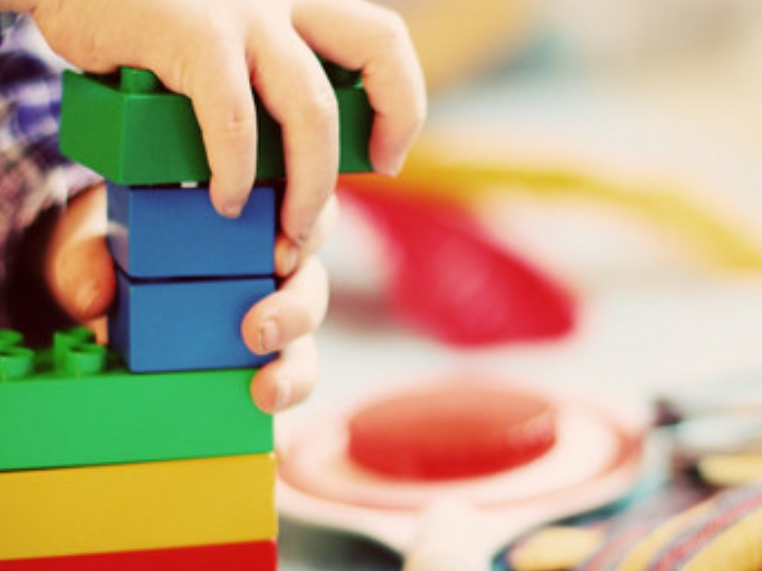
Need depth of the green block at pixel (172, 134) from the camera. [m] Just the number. 0.451
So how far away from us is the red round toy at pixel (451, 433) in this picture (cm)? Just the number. 57.3
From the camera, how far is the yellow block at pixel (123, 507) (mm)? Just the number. 467
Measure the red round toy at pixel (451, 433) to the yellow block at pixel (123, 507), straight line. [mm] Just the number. 127
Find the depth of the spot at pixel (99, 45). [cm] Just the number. 47.0
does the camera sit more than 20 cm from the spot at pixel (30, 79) Yes
